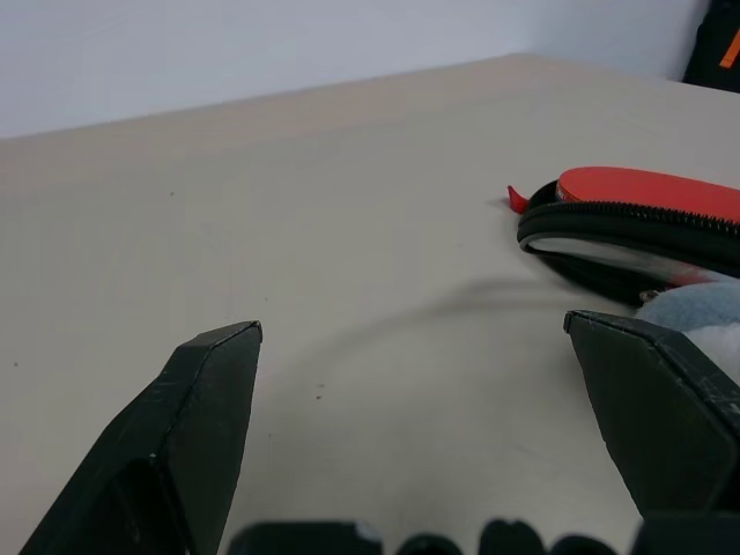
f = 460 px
Find how much deeper the spot at <561, 302> is than the spot at <673, 380> in this image. Answer: 164 mm
Camera distance of the spot at <715, 451>? Answer: 61 mm
The spot at <221, 472> is it farther from camera than the spot at <589, 380>? Answer yes or no. Answer: no
Is distance camera to the spot at <642, 363> smaller than 40 mm? Answer yes or no. Answer: no
Please tell me the depth of the spot at <635, 372> as seen from the camera. Answer: 78 mm
Distance, the spot at <635, 372> to the spot at <589, 380>? Answer: 20 mm
